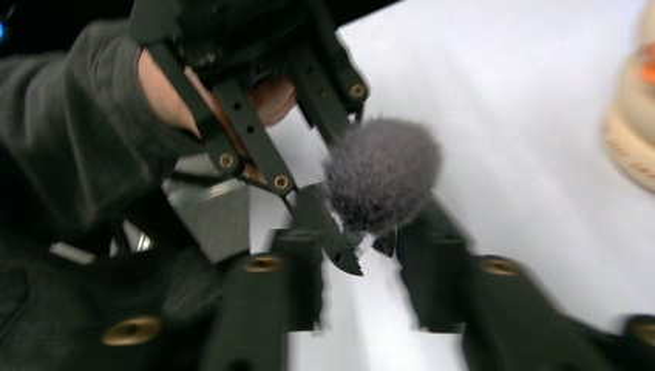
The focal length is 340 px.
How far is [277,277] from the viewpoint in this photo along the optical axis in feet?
0.21

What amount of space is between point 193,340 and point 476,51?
1.140 ft

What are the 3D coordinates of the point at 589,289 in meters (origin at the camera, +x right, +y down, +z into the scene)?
(0.142, 0.057, 0.180)

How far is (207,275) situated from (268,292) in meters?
0.33

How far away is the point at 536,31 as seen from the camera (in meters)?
0.31

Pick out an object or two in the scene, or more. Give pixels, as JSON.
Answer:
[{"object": "grey tuft", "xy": [382, 175]}]

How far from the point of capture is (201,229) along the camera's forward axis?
1184 millimetres

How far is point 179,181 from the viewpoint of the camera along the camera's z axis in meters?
1.26

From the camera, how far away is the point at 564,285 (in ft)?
0.61

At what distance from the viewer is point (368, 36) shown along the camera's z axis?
403 millimetres

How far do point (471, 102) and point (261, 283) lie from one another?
0.28 m

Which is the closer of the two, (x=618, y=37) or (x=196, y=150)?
(x=196, y=150)

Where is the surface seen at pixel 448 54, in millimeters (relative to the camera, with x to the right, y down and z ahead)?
(121, -130, 333)

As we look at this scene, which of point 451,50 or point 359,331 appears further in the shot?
point 451,50

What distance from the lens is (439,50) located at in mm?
342

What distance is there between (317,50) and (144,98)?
0.12 m

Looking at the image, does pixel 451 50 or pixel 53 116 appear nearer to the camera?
pixel 53 116

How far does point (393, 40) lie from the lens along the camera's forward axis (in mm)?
381
